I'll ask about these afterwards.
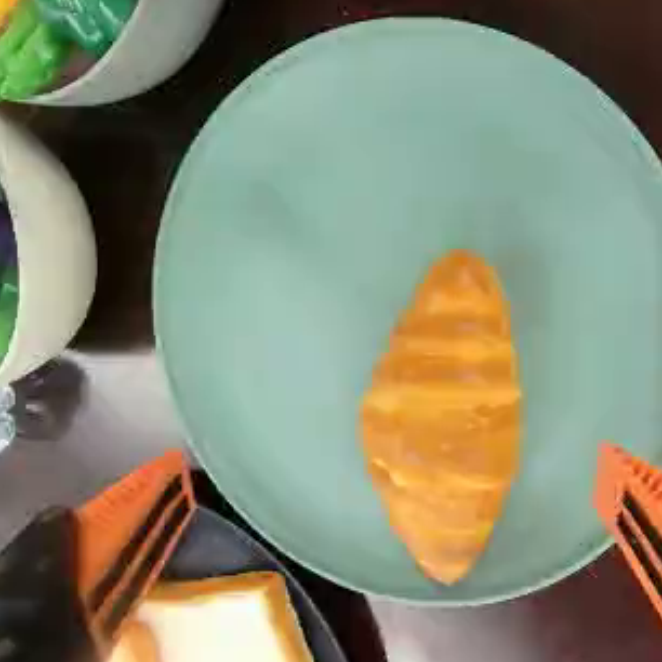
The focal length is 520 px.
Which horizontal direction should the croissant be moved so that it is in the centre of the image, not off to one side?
left
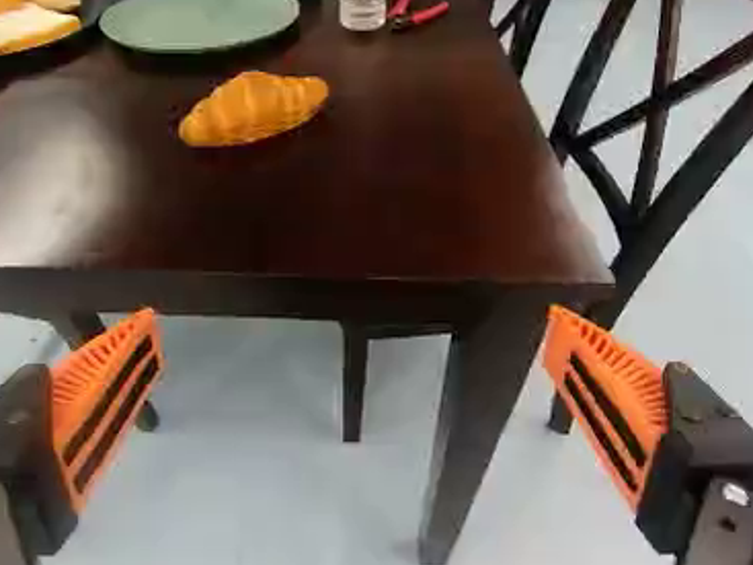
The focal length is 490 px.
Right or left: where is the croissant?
left
